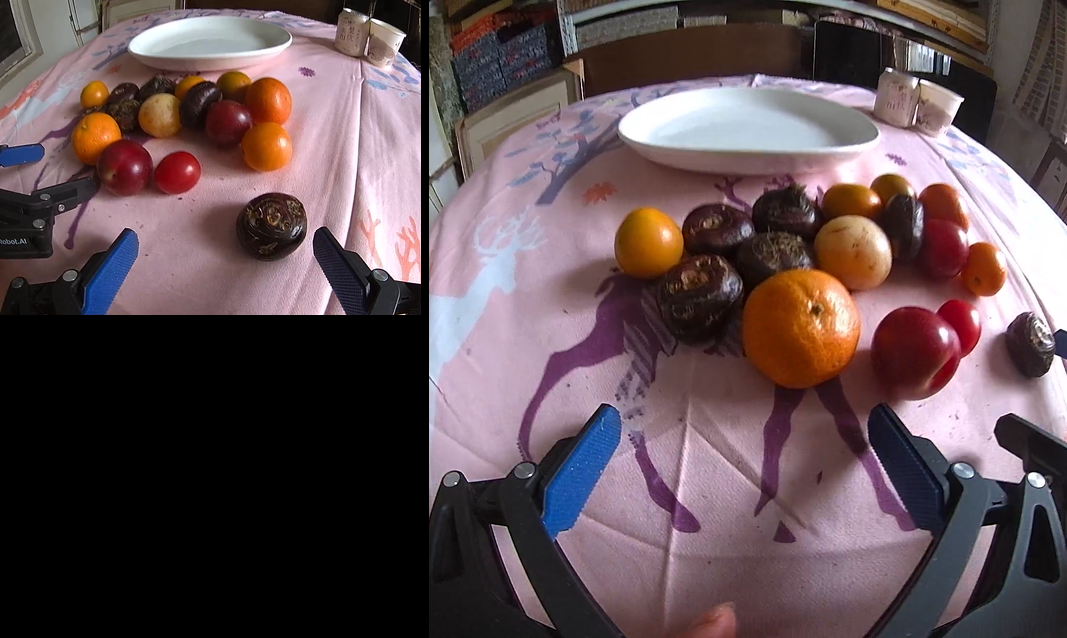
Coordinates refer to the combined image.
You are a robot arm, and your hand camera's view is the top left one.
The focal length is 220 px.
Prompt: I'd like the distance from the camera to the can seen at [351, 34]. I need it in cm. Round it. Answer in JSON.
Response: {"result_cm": 29}

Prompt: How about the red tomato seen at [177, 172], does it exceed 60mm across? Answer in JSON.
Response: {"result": false}

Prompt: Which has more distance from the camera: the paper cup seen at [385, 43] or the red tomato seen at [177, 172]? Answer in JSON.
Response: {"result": "paper cup"}

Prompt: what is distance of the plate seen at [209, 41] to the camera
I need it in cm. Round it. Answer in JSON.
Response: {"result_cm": 34}

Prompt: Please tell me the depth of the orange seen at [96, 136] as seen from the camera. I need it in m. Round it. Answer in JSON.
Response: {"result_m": 0.15}

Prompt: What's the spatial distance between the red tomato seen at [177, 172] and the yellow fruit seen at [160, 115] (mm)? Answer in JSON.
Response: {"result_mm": 62}

